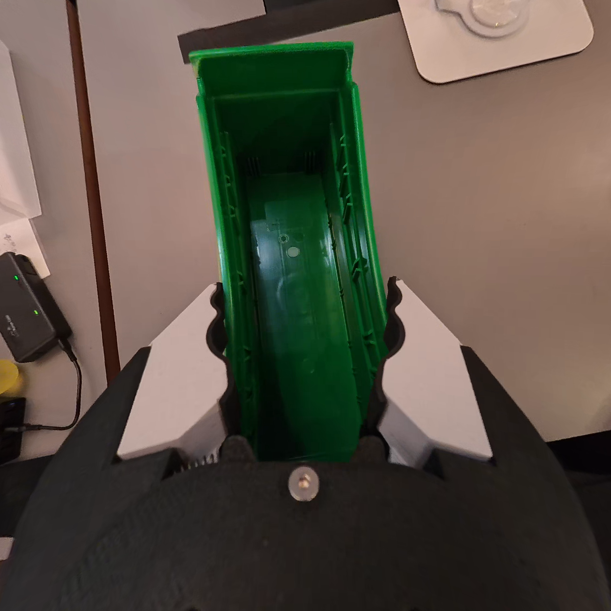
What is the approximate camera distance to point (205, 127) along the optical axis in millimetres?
154

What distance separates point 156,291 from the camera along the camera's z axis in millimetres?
325

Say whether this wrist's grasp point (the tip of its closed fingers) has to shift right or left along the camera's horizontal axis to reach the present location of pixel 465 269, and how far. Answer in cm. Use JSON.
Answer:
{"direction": "right", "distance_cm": 19.3}

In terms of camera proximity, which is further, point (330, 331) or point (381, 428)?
point (330, 331)

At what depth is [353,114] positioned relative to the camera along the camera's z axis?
0.523 feet

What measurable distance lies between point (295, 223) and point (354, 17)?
1.172 ft

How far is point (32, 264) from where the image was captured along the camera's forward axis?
13.05 inches

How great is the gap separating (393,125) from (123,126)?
36.6cm

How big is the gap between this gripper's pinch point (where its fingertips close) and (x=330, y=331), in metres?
0.072

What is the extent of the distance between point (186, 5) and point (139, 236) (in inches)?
13.66

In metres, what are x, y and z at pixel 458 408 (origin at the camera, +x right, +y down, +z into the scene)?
(0.040, 0.027, 0.067)

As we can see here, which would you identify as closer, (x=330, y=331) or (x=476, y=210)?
(x=330, y=331)

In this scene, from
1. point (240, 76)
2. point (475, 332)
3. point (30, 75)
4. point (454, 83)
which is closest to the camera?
point (240, 76)

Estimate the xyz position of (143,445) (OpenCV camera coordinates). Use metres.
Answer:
(-0.037, 0.032, 0.059)

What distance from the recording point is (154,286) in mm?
326

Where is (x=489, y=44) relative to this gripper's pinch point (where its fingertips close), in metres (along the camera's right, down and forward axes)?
(0.241, -0.326, 0.184)

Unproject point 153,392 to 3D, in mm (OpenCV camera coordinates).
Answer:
(-42, 24, 71)

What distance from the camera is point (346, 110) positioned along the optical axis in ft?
0.555

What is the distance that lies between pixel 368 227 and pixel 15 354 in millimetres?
415

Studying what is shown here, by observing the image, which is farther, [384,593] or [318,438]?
[318,438]

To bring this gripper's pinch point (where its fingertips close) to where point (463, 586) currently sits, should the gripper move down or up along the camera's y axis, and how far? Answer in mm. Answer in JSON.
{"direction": "down", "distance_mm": 57}

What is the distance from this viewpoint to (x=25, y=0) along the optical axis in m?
0.378

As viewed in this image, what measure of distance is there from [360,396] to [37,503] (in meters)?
0.175

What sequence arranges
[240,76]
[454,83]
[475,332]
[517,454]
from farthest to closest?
[454,83]
[475,332]
[240,76]
[517,454]

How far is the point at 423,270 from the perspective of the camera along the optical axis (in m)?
0.312

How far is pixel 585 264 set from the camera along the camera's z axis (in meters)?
0.302

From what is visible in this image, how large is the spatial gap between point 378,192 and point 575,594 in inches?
13.62
